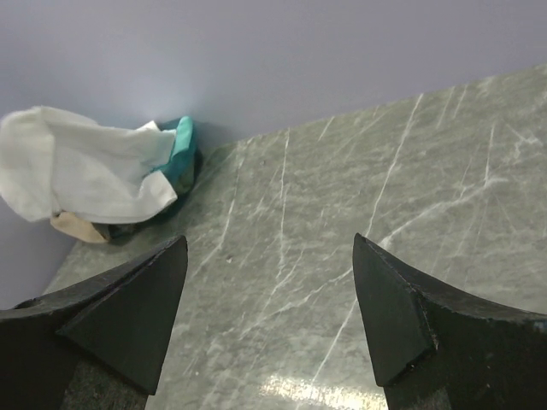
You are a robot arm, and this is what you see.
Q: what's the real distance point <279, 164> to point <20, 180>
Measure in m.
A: 0.397 meters
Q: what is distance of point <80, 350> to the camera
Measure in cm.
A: 7.1 centimeters
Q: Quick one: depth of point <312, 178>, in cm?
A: 53.2 centimeters
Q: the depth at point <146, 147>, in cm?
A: 63.0 centimeters
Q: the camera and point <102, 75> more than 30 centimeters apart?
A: yes
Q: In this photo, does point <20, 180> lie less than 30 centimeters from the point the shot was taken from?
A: no
